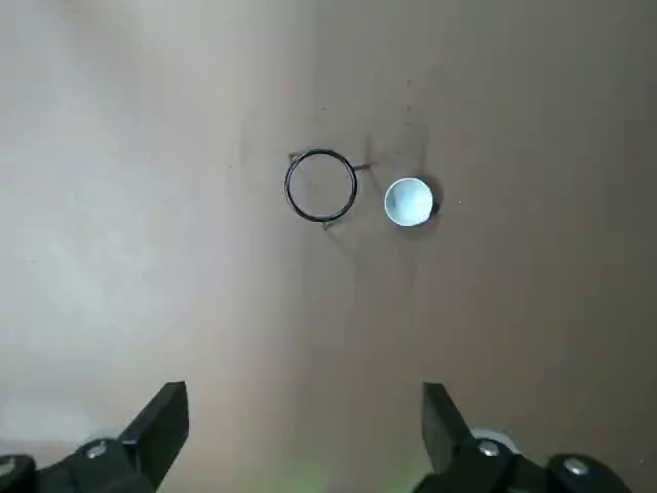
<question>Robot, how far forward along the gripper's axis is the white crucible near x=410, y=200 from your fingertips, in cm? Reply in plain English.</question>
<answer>41.9 cm or so.</answer>
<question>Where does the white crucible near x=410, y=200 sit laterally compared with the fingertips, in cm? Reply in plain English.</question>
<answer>My estimate is 12.0 cm to the right.</answer>
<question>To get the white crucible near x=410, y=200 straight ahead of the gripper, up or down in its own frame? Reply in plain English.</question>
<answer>Go up.</answer>
